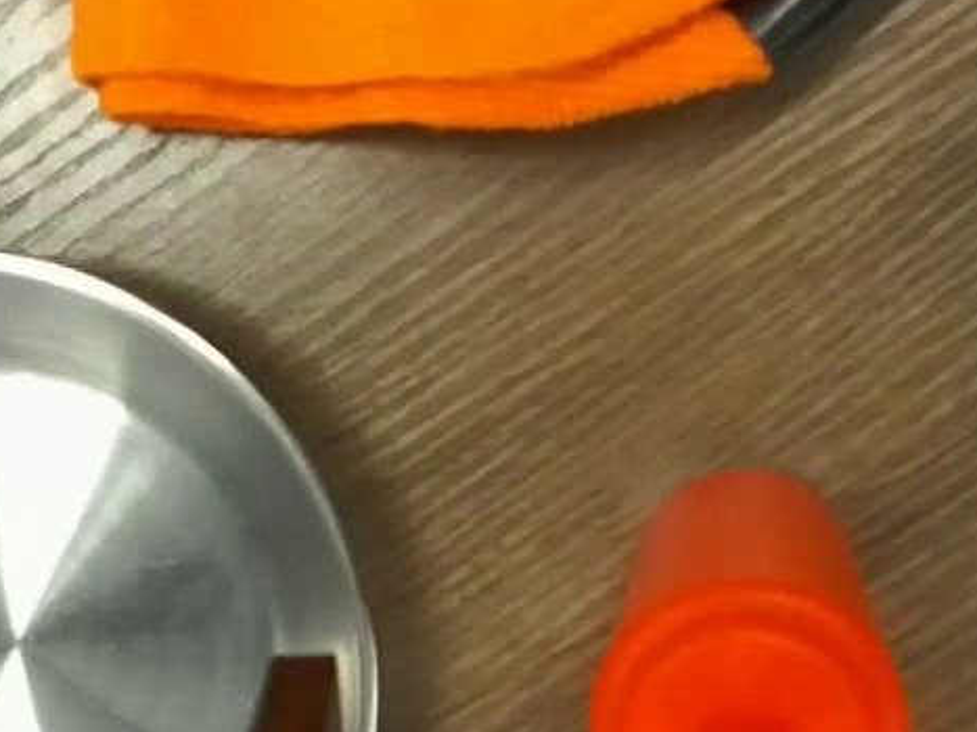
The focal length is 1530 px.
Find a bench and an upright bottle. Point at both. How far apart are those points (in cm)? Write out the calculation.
Bench: pixel (490, 308), depth ≈ 25.5 cm
Upright bottle: pixel (754, 710), depth ≈ 17.4 cm
Gap across the image ≈ 6.5 cm
Depth gap = 25.5 − 17.4 = 8.1 cm
Distance = √(gap across the image² + depth gap²) = √(6.5² + 8.1²) = 10.4 cm
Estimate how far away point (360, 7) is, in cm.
23.1
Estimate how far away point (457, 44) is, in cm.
22.8
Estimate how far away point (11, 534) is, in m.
0.268
